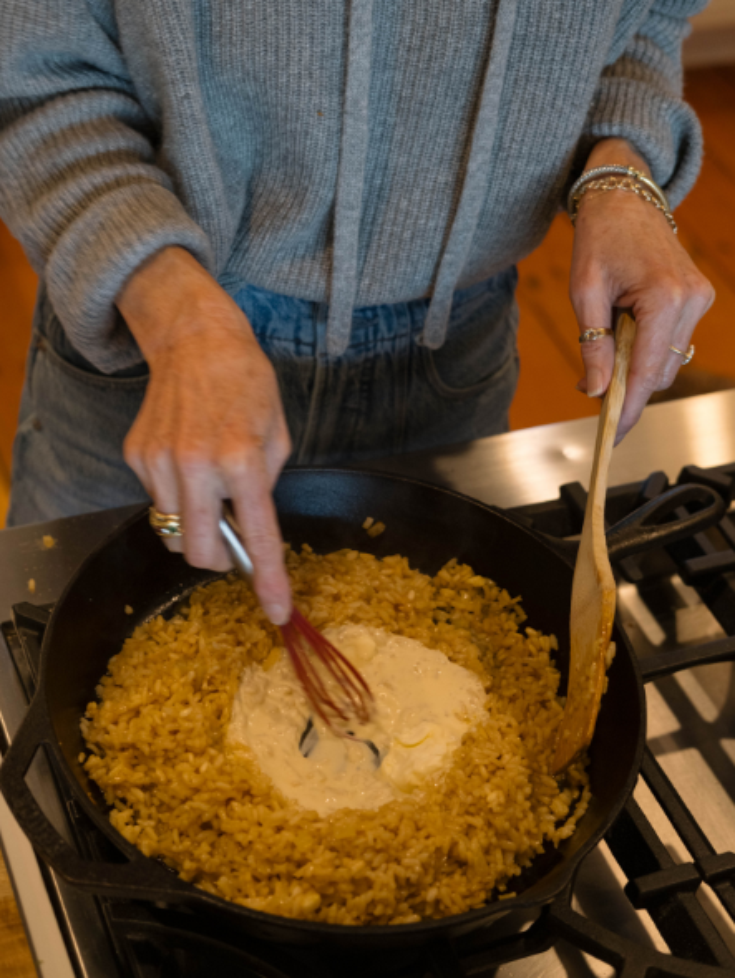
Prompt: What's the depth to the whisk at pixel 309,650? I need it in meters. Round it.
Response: ~0.82 meters

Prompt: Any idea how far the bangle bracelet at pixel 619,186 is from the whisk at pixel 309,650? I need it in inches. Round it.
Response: ~13 inches

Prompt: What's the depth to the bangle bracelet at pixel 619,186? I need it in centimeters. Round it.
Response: ~85 centimeters

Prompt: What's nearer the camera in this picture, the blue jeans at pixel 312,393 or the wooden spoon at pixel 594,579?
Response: the wooden spoon

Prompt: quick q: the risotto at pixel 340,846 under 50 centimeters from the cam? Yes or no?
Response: no

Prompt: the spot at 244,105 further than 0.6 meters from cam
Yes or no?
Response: yes

